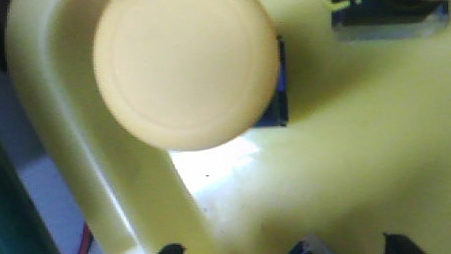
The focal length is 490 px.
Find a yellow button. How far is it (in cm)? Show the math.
Pixel: (187, 47)
Opposite edges: (94, 56), (277, 56)
Span in pixels = 277 − 94 = 183 px
Physical span ≈ 3.8 cm
Distance = focal length × physical span ÷ span in pixels = 490 × 3.8 ÷ 183 = 10.2 cm
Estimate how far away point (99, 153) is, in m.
0.153
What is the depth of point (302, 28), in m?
0.176
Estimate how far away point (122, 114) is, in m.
0.104
